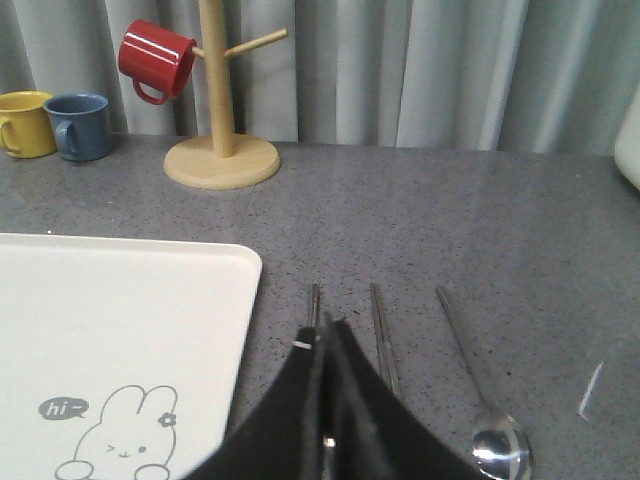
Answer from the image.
the white plate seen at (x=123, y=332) L-R distance from jaws: 158 mm to the left
Up/down (gripper camera) from the gripper's centerline to the spoon seen at (x=501, y=445): down
the spoon seen at (x=501, y=445) lateral displacement from the gripper axis: 115 mm to the right
